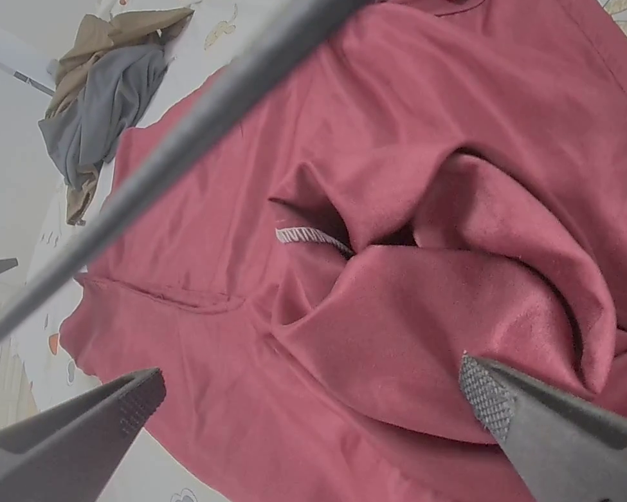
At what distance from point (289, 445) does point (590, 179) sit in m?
0.186

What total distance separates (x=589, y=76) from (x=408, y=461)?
175 mm

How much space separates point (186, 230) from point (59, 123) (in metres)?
0.467

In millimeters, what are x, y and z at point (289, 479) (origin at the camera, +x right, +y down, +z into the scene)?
(-12, 118, 157)

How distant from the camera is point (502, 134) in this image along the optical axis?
0.133 m

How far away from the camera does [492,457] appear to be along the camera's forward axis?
9.0cm

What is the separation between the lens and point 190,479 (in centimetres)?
21.9

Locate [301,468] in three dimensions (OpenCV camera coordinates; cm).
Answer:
(-0.6, 10.9, 15.3)

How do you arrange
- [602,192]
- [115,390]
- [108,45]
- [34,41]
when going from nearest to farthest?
1. [115,390]
2. [602,192]
3. [108,45]
4. [34,41]

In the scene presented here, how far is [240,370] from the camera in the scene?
0.199 m

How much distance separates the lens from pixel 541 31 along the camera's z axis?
12.8 cm

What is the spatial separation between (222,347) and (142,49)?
1.900 feet

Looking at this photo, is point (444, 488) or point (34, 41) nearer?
point (444, 488)

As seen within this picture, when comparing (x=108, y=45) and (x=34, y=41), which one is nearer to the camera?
(x=108, y=45)

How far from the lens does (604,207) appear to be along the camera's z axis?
0.104 meters

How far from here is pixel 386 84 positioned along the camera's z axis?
181 mm

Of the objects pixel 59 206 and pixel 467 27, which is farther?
pixel 59 206

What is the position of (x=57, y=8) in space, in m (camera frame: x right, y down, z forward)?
(-1.288, -1.160, 1.125)

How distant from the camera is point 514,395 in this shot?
0.223ft

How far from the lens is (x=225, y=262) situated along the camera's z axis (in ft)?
0.801

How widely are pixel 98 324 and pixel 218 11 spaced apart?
1.641 ft

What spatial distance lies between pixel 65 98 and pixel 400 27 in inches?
25.26

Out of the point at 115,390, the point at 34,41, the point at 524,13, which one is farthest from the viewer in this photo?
the point at 34,41
